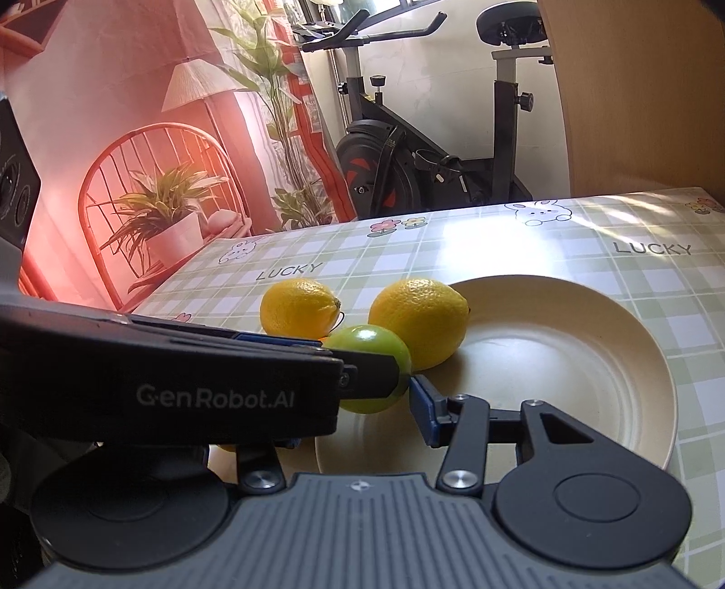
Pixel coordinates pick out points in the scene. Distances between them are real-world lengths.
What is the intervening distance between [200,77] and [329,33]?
565 millimetres

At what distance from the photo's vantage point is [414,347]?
182 mm

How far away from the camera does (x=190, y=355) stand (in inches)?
2.41

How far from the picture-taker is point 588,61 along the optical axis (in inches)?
12.09

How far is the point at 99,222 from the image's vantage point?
21.20 inches

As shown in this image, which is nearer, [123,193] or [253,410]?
[253,410]

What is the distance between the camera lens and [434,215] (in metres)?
0.41

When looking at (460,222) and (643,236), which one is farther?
(460,222)

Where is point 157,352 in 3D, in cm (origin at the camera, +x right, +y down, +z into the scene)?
(-3.9, 1.0, 5.7)

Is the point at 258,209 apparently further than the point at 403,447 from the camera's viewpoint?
Yes

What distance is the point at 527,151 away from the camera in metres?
1.01

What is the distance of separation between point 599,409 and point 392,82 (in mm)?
1423

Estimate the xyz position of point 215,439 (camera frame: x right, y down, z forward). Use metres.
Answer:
(-0.031, 0.030, 0.063)

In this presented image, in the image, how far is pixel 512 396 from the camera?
16.9cm

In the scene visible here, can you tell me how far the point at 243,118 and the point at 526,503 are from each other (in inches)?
37.58

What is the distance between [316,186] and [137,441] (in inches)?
44.74

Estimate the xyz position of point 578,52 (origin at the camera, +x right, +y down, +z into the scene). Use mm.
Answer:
(312, -354, 308)

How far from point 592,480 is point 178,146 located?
0.85m

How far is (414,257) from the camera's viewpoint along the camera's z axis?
0.34m

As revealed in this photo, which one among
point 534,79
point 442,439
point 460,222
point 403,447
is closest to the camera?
point 442,439

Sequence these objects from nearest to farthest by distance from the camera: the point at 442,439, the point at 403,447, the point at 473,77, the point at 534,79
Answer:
the point at 442,439 → the point at 403,447 → the point at 534,79 → the point at 473,77

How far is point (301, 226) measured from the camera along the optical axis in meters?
1.02

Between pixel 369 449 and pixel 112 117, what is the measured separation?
794 millimetres
